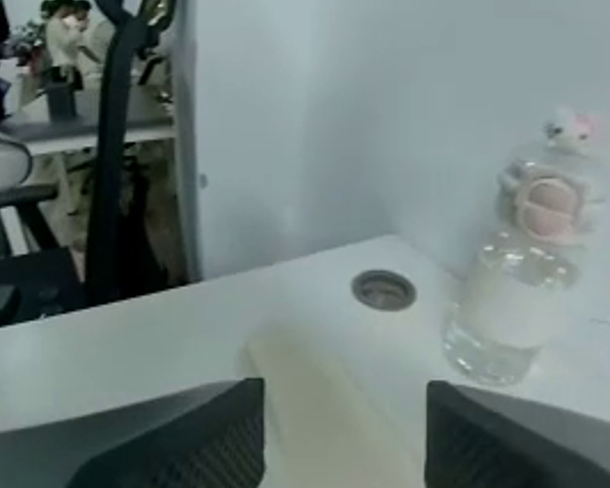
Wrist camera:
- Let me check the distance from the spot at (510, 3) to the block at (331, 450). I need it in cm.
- 38.0 cm
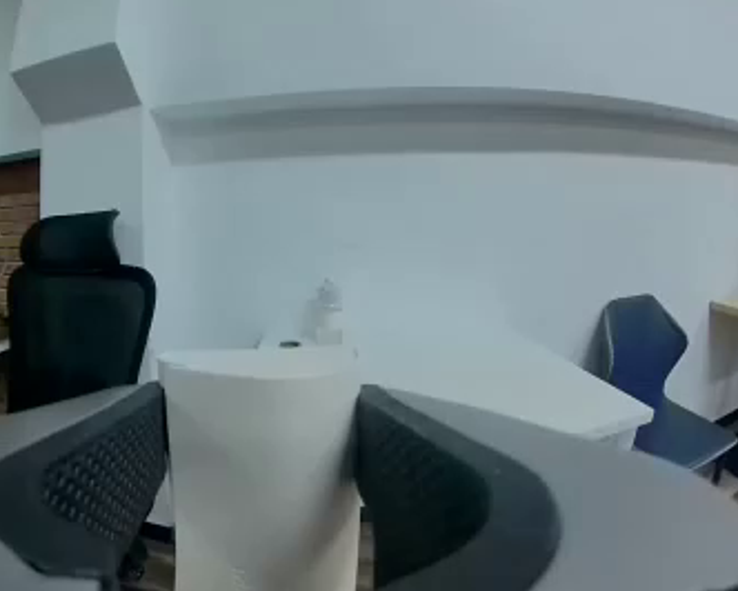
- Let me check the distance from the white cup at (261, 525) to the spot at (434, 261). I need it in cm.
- 101.3 cm
